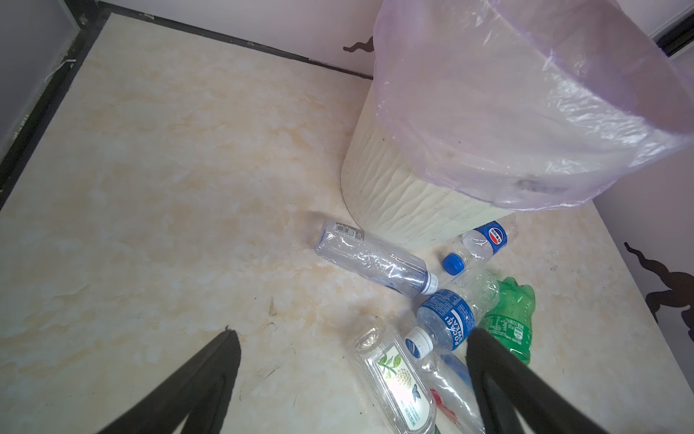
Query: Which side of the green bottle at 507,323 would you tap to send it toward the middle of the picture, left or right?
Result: Right
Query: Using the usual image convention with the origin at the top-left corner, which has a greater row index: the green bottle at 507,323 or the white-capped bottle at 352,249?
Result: The green bottle
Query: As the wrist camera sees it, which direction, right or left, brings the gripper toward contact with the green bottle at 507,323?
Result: Right
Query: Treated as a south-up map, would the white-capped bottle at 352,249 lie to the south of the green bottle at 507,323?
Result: Yes
